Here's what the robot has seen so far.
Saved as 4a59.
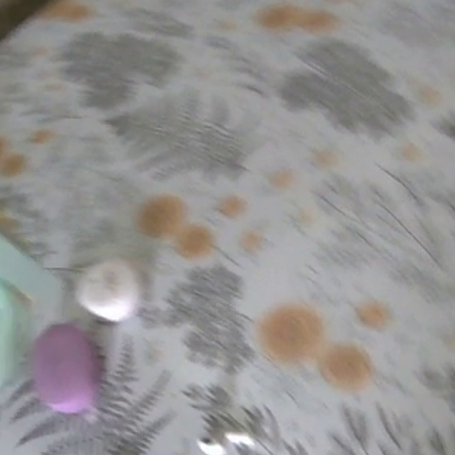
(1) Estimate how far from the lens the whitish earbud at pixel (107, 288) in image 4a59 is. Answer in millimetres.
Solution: ~416 millimeters
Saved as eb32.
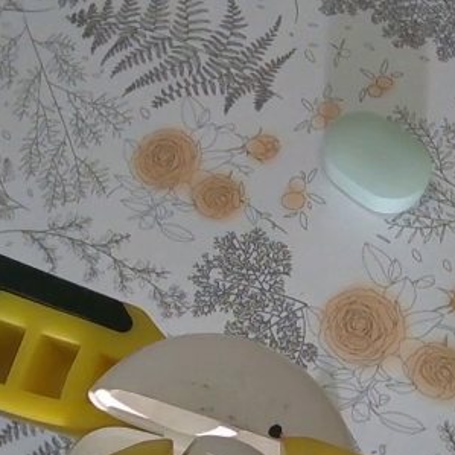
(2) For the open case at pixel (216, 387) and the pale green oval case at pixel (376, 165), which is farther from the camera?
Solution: the pale green oval case
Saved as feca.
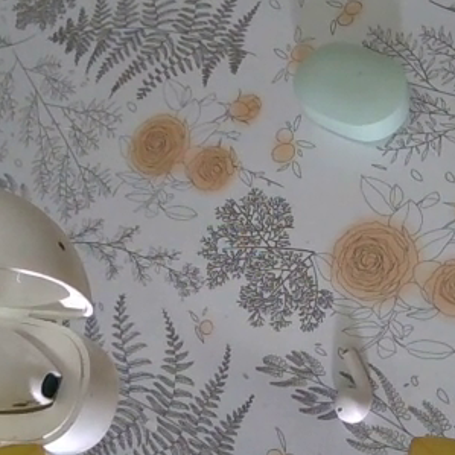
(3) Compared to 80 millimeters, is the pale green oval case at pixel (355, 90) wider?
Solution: no
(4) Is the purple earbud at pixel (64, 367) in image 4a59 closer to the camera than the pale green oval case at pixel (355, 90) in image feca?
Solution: no
